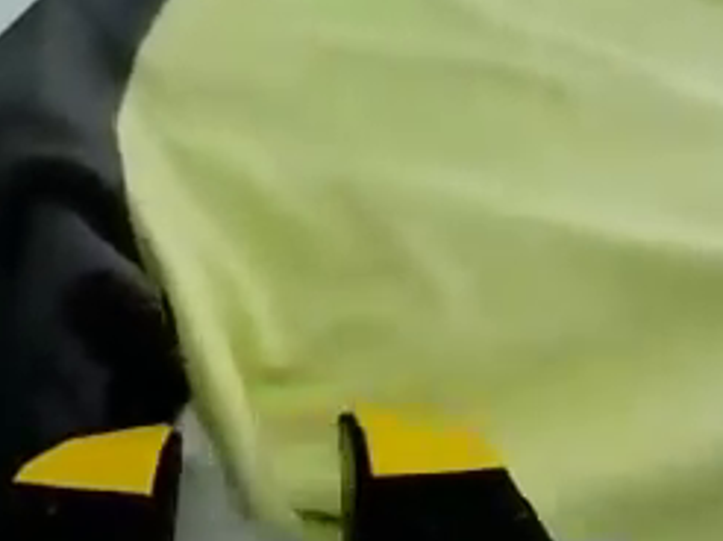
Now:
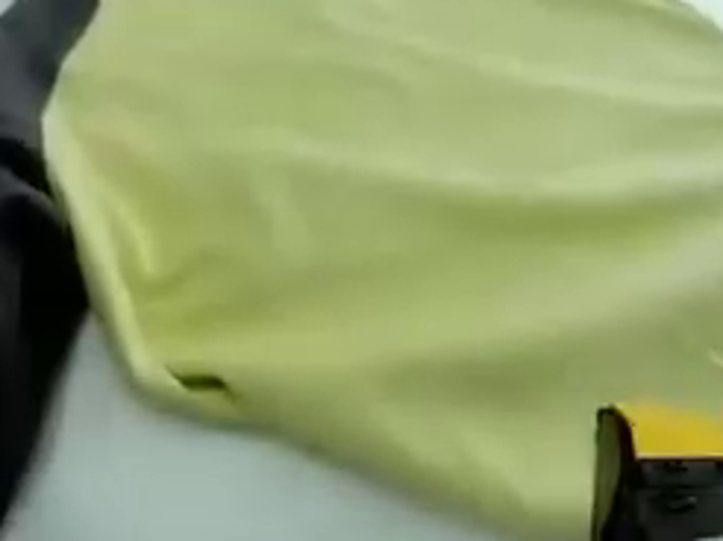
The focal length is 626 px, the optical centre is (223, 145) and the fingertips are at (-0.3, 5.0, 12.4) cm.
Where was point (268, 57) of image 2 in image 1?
[400, 50]
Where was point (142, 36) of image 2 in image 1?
[238, 17]
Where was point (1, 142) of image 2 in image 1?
[65, 152]
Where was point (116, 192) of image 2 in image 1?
[217, 229]
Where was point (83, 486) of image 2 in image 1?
out of view
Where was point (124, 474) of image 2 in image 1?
out of view
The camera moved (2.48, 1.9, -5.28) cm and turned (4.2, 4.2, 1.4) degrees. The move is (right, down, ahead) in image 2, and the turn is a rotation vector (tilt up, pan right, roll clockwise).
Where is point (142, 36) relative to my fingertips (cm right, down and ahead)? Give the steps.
Match in image 1: (238, 17)
Lens distortion: small
Without the rotation = (238, 17) rotated by (-4.2, -4.2, -1.4) degrees = (190, 64)
Disparity in x = 190 − 142 = 48 px
Pixels from centre = 190 − 223 = -33 px
Depth = (focal length × move right − pixels from centre × move ahead) / disparity = (626 × 2.48 − (-33) × (-5.28)) / 48 = (1552.48 − 174.24) / 48 = 1378.24 / 48 = 28.7 cm
Right of the camera = (x − centre x) × depth / focal length = (142 − 223) × 28.7 / 626 = -3.7 cm
Down from the camera = (y − centre y) × depth / focal length = (36 − 145) × 28.7 / 626 = -5.0 cm
Offset = (right, down, depth) − fingertips = (-3.7, -5.0, 28.7) − (-0.3, 5.0, 12.4) = (-3.4, -10.0, 16.3) cm
Between the fingers? no
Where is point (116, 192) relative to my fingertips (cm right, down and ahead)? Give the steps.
Match in image 1: (217, 229)
Lens distortion: small
Without the rotation = (217, 229) rotated by (-4.2, -4.2, -1.4) degrees = (173, 277)
Disparity in y = 277 − 192 = 85 px
Pixels from centre = 277 − 145 = 132 px
Depth = (focal length × move down − pixels from centre × move ahead) / disparity = (626 × 1.9 − 132 × (-5.28)) / 85 = (1189.4 − (-696.96)) / 85 = 1886.36 / 85 = 22.2 cm
Right of the camera = (x − centre x) × depth / focal length = (116 − 223) × 22.2 / 626 = -3.8 cm
Down from the camera = (y − centre y) × depth / focal length = (192 − 145) × 22.2 / 626 = 1.7 cm
Offset = (right, down, depth) − fingertips = (-3.8, 1.7, 22.2) − (-0.3, 5.0, 12.4) = (-3.5, -3.3, 9.8) cm
Between the fingers? no
